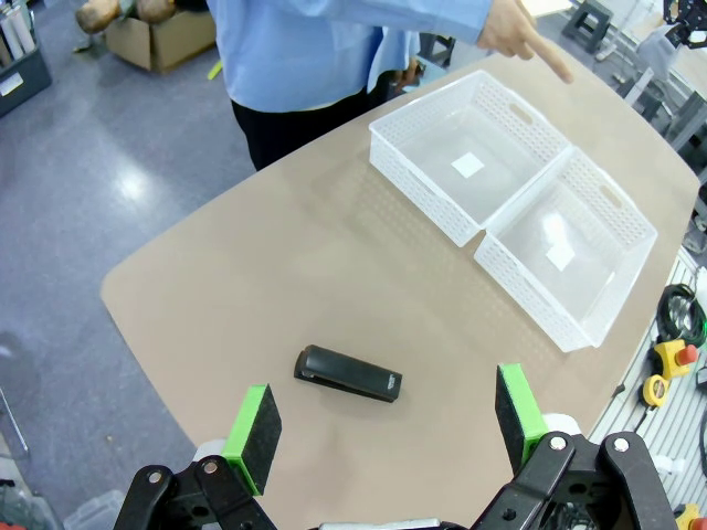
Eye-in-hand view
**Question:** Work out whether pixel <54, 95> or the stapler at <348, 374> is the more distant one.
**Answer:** pixel <54, 95>

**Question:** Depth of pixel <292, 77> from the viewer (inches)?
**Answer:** 22.6 in

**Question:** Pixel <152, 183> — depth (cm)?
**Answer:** 158.1 cm

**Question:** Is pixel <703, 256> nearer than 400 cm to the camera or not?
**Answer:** yes

